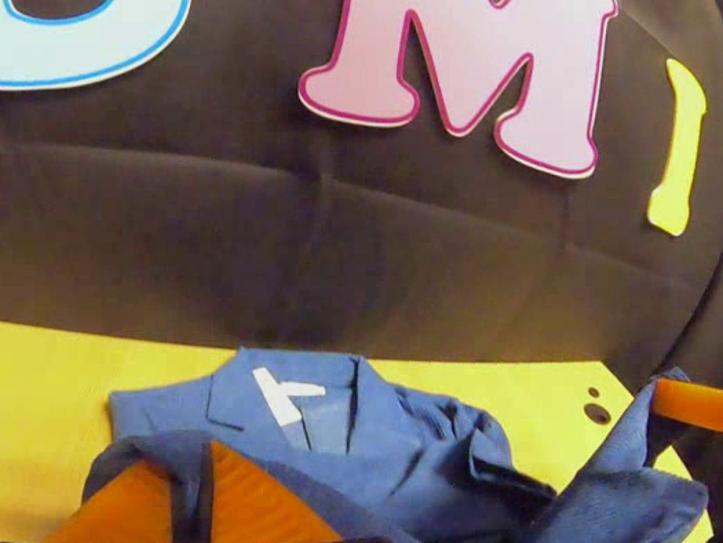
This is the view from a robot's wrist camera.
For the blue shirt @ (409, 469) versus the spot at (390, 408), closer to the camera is the blue shirt @ (409, 469).
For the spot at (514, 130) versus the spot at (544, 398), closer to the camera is the spot at (514, 130).
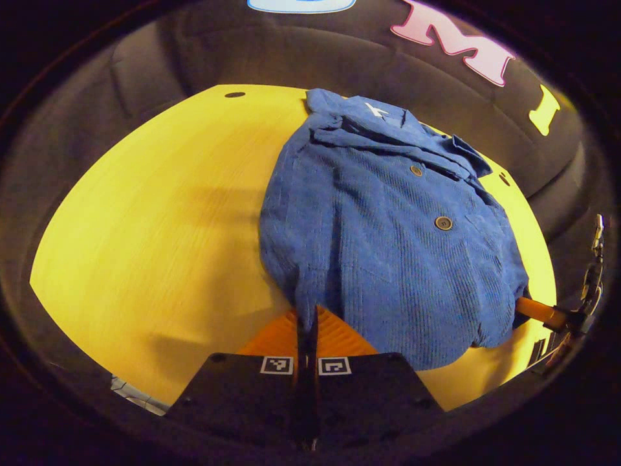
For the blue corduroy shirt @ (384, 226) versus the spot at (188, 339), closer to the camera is the spot at (188, 339).
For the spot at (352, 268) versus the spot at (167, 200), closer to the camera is the spot at (352, 268).
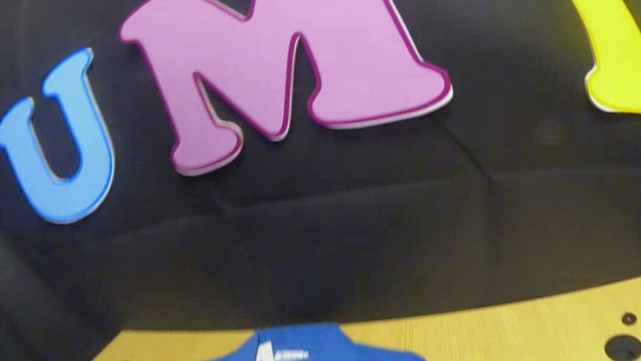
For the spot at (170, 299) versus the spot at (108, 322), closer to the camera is the spot at (170, 299).
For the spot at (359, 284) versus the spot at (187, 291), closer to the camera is the spot at (359, 284).
